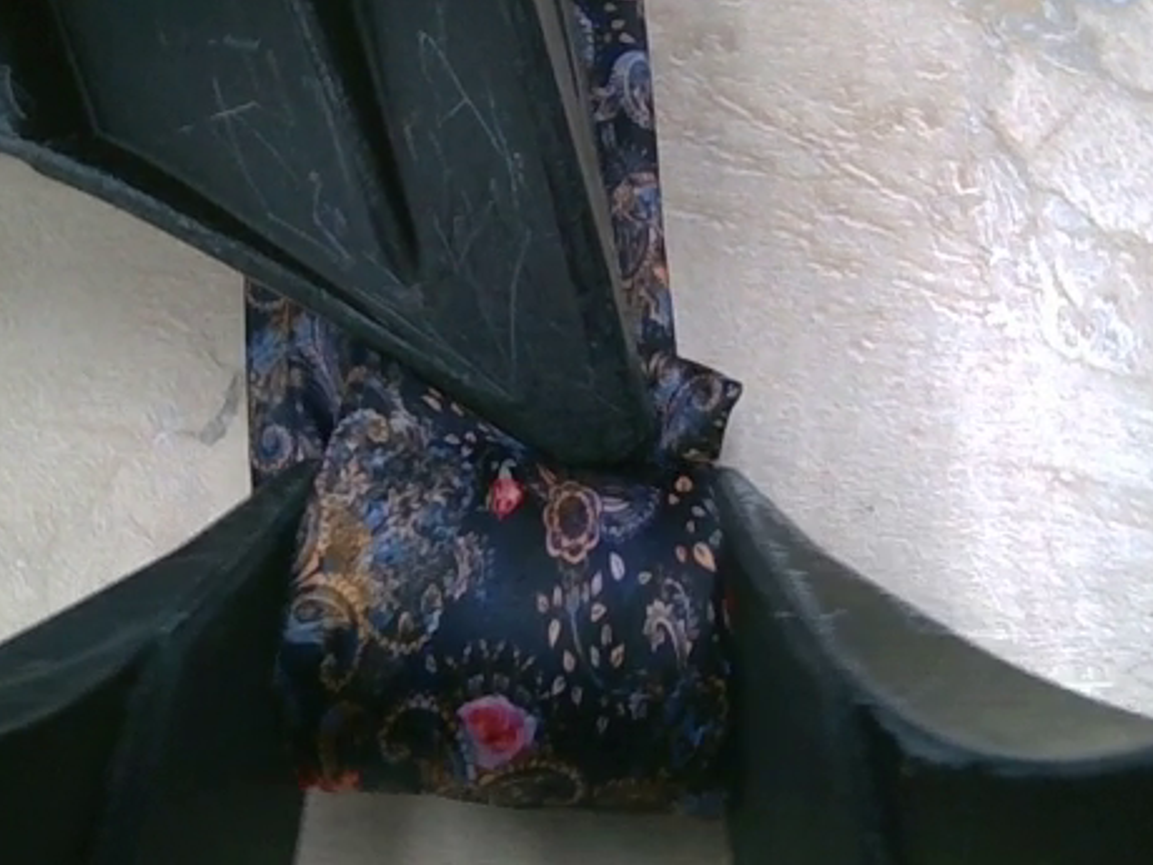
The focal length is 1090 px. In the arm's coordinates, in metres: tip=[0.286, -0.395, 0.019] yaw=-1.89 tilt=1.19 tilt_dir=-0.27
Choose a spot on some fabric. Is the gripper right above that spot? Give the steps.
Fabric: pixel (502, 653)
Where the gripper would land: (530, 505)
Error right in the picture ~ 0.002 m
Error up in the picture ~ -0.022 m
Picture right, in the arm's axes = (cos(yaw), sin(yaw)) = (cos(-1.89), sin(-1.89)) = (-0.314, -0.949)
Picture up, in the arm's axes = (-sin(yaw), cos(yaw)) = (0.949, -0.314)
Move = error right * picture right + error up * picture up = 0.002 * (-0.314, -0.949) + (-0.022) * (0.949, -0.314) = (-0.022, 0.005) m
Target = tip + move = (0.286, -0.395) + (-0.022, 0.005) = (0.264, -0.390) m
Distance to move = sqrt((-0.022)**2 + 0.005**2) = 0.023 m
Lined up (within 0.02 m)? 0.023 >= 0.02, so no
